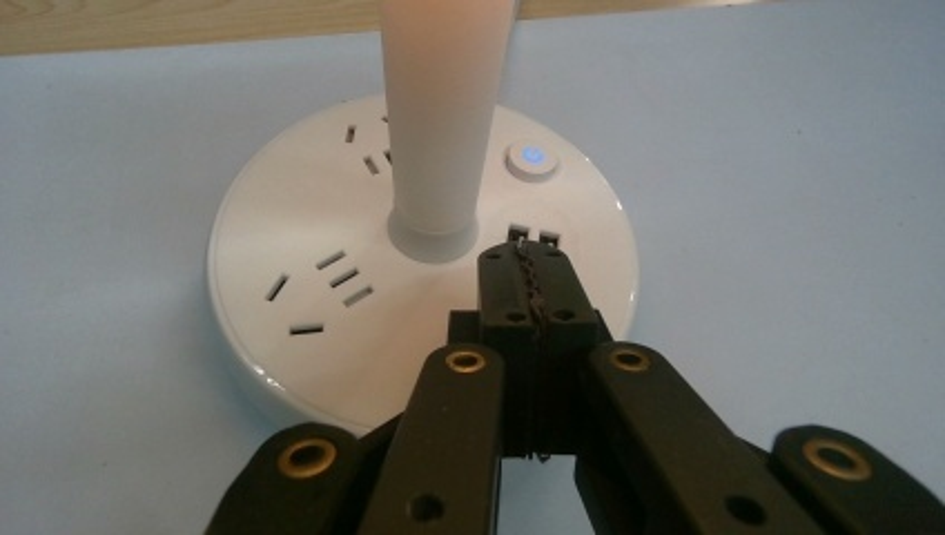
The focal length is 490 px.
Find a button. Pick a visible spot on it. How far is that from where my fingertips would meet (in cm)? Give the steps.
Where the fingertips would meet: at (513, 299), depth: about 11.4 cm
Button: at (529, 157), depth: about 14.6 cm
Ahead = object depth - fingertip depth = 14.6 - 11.4 = 3.2 cm
Right of the fingertips: about 0.7 cm
Down from the fingertips: about -4.1 cm
Distance = sqrt(ahead^2 + right^2 + down^2) = sqrt(3.2^2 + 0.7^2 + (-4.1)^2) = 5.2 cm
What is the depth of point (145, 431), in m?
0.12
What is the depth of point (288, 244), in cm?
12.2
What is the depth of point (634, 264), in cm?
13.2
